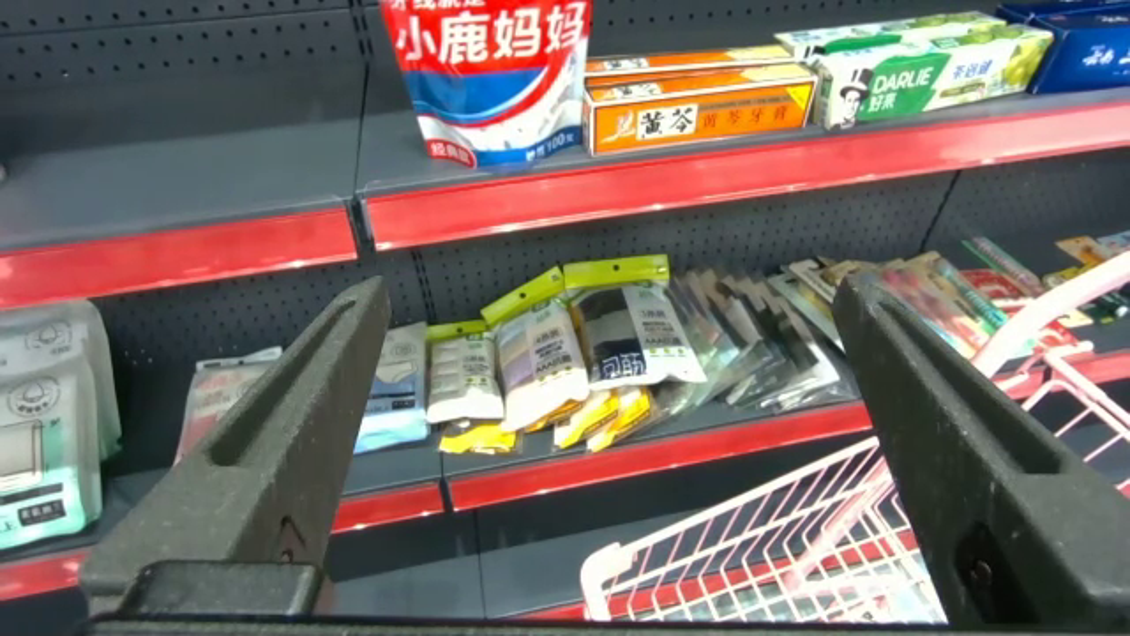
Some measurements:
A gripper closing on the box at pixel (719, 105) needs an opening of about two inches.
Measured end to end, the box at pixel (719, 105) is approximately seven inches.
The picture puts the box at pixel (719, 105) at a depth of eighteen inches.
